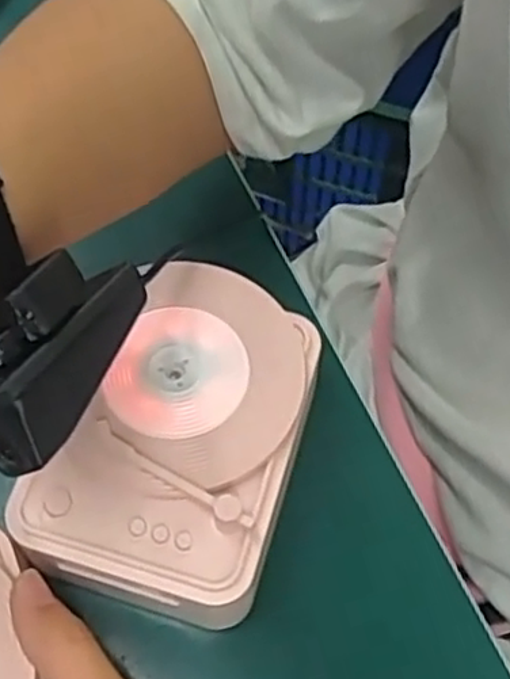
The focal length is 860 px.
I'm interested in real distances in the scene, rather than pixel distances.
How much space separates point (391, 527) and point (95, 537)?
0.450 feet

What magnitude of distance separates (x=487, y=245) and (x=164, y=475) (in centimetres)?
18.7

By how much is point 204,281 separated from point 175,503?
98 mm

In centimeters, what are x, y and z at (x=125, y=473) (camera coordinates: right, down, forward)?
(-4.9, 5.1, 32.1)

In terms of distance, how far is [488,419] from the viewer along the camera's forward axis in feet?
1.239

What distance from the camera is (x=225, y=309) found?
35.8 centimetres

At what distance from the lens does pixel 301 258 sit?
582 mm

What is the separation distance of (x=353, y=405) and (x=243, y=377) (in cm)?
6.3

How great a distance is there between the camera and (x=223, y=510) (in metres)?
0.307

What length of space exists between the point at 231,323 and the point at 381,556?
12.3 centimetres

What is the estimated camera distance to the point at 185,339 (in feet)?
1.150

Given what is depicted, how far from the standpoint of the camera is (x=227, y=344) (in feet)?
1.145

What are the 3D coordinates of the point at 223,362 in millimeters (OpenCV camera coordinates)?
(-13, 10, 346)

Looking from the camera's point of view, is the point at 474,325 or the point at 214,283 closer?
the point at 214,283

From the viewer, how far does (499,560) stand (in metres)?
0.383

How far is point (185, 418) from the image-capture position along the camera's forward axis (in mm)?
334

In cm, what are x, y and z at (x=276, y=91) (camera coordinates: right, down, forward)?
(0.8, -9.6, 33.6)

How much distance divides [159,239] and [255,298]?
49 millimetres

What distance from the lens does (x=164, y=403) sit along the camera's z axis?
0.337m
